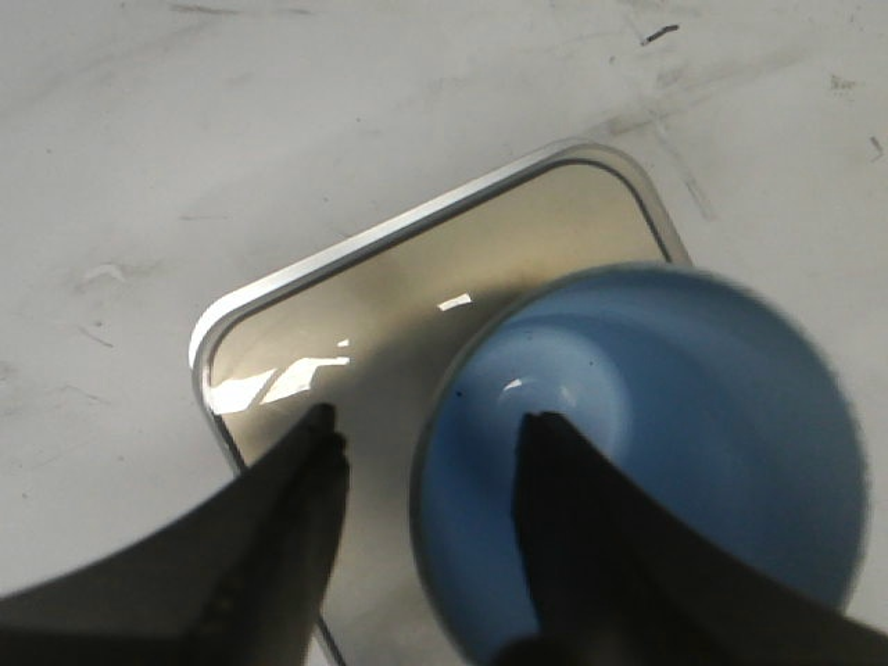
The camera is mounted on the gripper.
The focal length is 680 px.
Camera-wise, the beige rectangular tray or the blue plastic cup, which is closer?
blue plastic cup
